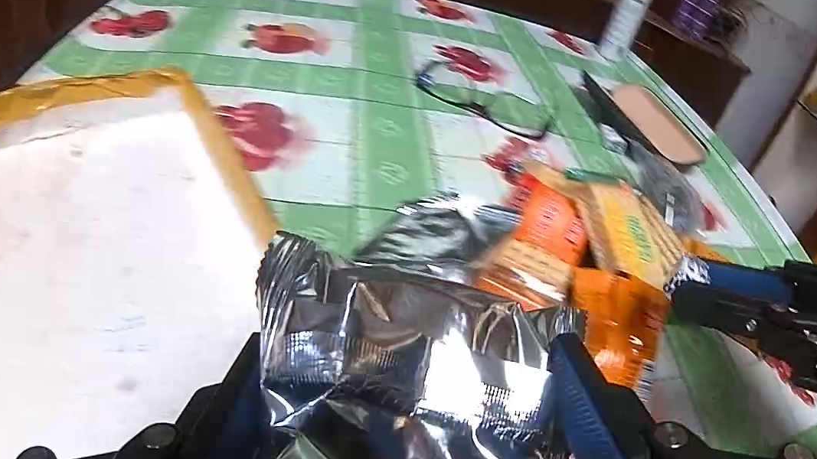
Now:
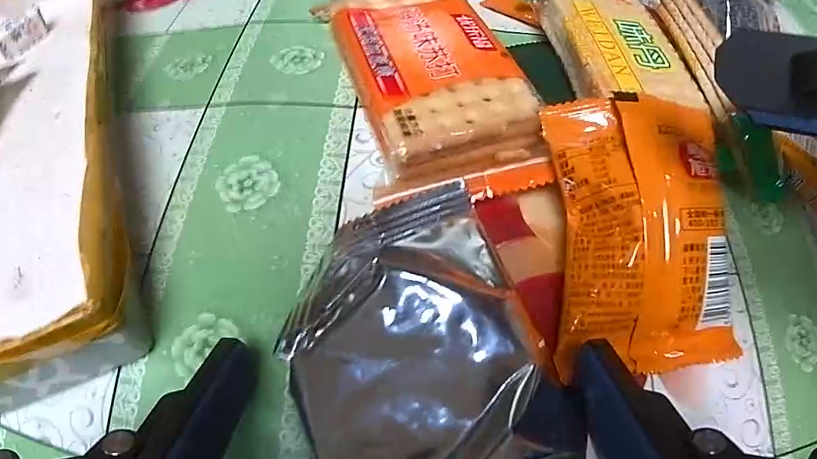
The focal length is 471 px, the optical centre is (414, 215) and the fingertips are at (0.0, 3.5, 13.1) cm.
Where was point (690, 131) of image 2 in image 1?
[654, 301]
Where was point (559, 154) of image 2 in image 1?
[580, 302]
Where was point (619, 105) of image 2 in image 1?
[620, 278]
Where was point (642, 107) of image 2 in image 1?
[632, 282]
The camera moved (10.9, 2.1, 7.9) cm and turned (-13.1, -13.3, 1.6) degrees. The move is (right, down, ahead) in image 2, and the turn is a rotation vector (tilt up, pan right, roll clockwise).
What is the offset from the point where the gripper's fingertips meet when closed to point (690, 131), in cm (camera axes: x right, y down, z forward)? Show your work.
Same point in image 1: (654, 301)
Lens distortion: too large to triangulate
Estimated depth ≈ 13.1 cm
Right of the camera ≈ 8.9 cm
Down from the camera ≈ -2.7 cm
From the fingertips = (right, down, depth) - fingertips = (8.9, -2.7, 13.1) - (0.0, 3.5, 13.1) = (8.9, -6.2, 0.0) cm
If I closed now, would that point be between the fingertips? no
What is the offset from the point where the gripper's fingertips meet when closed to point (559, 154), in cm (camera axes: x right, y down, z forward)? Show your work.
Same point in image 1: (580, 302)
Lens distortion: too large to triangulate
Estimated depth ≈ 13.4 cm
Right of the camera ≈ 4.3 cm
Down from the camera ≈ -1.8 cm
From the fingertips = (right, down, depth) - fingertips = (4.3, -1.8, 13.4) - (0.0, 3.5, 13.1) = (4.3, -5.3, 0.3) cm
If I closed now, would that point be between the fingertips? no
